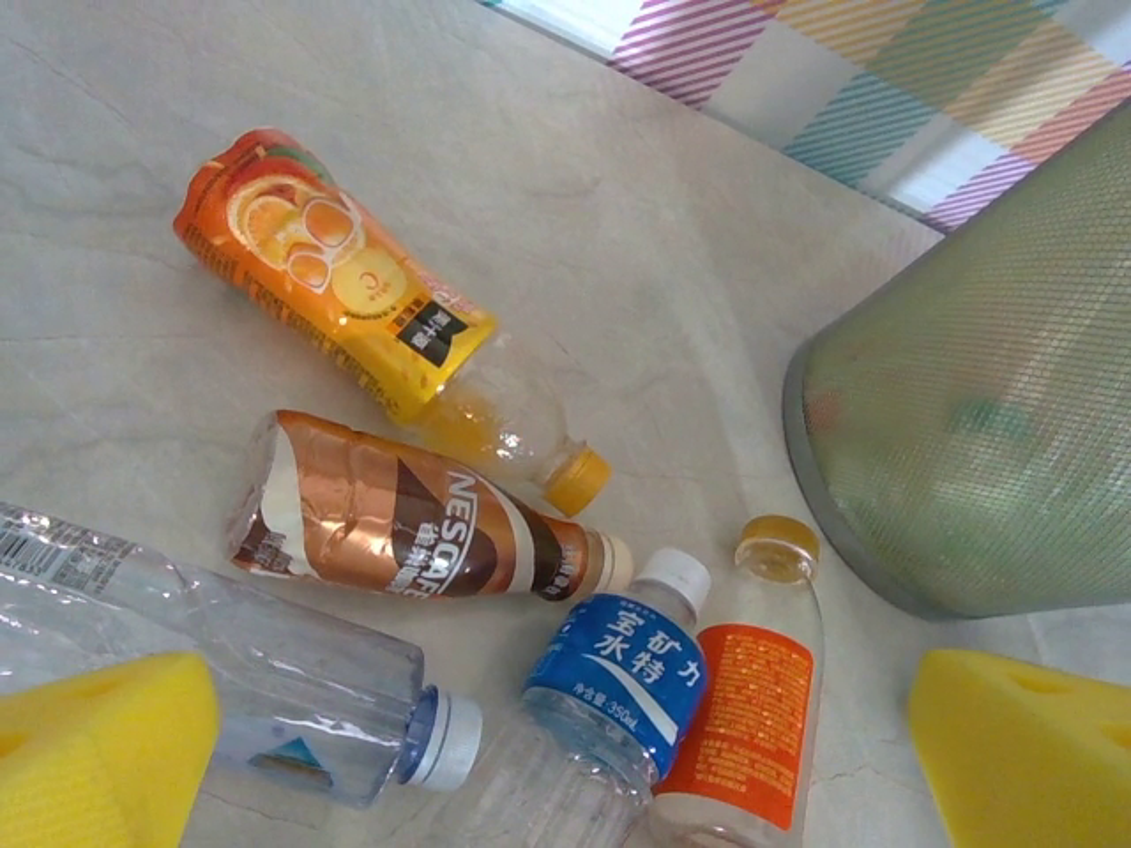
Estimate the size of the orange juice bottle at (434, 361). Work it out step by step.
True span ≈ 20.2 cm
Edges: (205, 165), (593, 497)
Apparent span = √((593 − 205)² + (497 − 165)²) = 511 px
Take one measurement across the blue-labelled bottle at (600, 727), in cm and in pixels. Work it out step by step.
True span ≈ 6.0 cm
Edges: (528, 680), (667, 771)
Apparent span = √((667 − 528)² + (771 − 680)²) = 166 px
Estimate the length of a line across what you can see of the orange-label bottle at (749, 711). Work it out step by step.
True span ≈ 7.5 cm
Edges: (725, 802), (772, 630)
Apparent span = √((772 − 725)² + (802 − 630)²) = 178 px
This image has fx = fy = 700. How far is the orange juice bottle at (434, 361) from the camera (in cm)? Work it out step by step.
Distance = focal length × true span / apparent span = 700 × 20.2 / 511 = 27.7 cm
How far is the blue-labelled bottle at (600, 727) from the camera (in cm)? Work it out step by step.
Distance = focal length × true span / apparent span = 700 × 6.0 / 166 = 25.3 cm
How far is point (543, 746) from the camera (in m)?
0.287
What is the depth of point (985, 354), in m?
0.325
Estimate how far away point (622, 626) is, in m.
0.265
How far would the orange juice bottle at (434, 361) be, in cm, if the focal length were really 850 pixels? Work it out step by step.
Distance = focal length × true span / apparent span = 850 × 20.2 / 511 = 33.6 cm
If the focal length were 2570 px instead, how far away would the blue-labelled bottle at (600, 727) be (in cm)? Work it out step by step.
Distance = focal length × true span / apparent span = 2570 × 6.0 / 166 = 92.9 cm
